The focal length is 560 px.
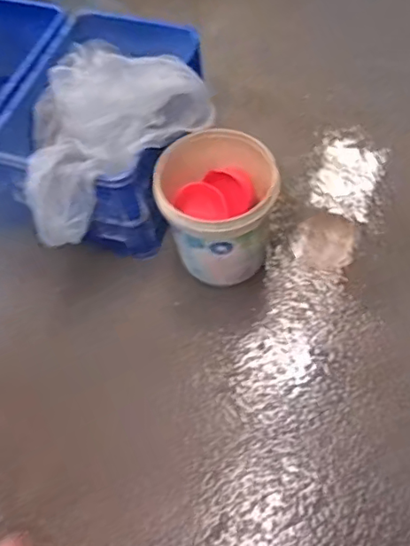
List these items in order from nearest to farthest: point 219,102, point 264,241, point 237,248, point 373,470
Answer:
point 373,470 → point 237,248 → point 264,241 → point 219,102

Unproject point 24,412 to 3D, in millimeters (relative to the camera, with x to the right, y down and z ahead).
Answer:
(-481, 372, 1568)

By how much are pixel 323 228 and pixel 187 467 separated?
805 mm

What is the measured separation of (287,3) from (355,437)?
5.561 ft

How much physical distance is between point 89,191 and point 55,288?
1.435 ft

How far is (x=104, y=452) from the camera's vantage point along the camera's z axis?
4.775 feet

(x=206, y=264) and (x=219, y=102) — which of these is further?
(x=219, y=102)

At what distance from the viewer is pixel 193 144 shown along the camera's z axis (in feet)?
4.816

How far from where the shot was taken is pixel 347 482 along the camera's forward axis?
1.326 meters

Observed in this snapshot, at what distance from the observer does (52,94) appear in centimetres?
159.8

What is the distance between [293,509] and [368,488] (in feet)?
0.619

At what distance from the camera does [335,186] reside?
5.796ft

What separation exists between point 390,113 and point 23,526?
5.646ft

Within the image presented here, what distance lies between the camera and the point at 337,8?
2.151 metres

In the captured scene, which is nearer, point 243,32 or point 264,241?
point 264,241

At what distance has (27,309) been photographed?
5.687ft

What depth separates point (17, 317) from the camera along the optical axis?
1724 millimetres

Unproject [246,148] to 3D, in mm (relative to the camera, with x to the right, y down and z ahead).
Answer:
(112, -331, 1485)

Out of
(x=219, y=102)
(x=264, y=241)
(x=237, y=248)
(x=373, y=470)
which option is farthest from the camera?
(x=219, y=102)

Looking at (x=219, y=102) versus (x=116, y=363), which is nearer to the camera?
(x=116, y=363)

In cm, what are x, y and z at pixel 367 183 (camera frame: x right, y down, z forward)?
(52.1, -28.8, 175.6)

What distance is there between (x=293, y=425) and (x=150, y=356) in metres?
0.446

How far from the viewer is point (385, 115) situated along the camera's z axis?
6.543 ft
